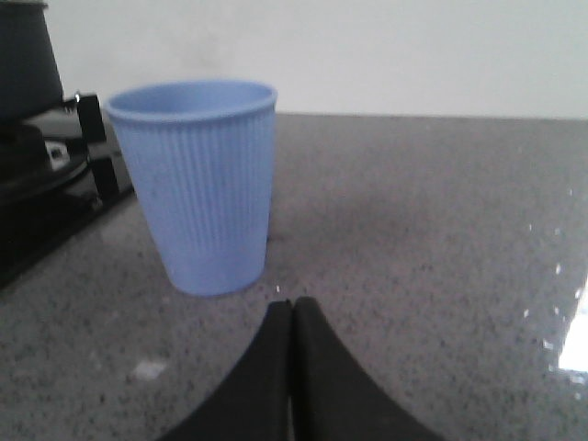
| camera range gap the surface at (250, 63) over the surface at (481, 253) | 29.2 centimeters |
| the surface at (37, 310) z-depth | 23.4 centimeters |
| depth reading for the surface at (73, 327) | 22.3 centimeters |
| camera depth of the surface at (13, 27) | 32.5 centimeters |
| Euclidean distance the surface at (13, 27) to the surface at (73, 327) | 23.5 centimeters |
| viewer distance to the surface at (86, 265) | 27.2 centimeters |
